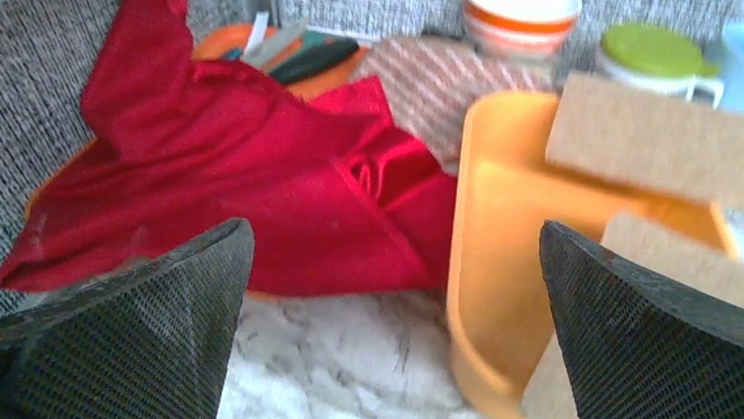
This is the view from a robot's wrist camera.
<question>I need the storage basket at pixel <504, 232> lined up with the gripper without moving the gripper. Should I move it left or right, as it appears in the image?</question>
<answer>Left.</answer>
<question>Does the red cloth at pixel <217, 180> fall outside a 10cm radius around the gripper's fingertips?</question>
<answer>Yes.</answer>
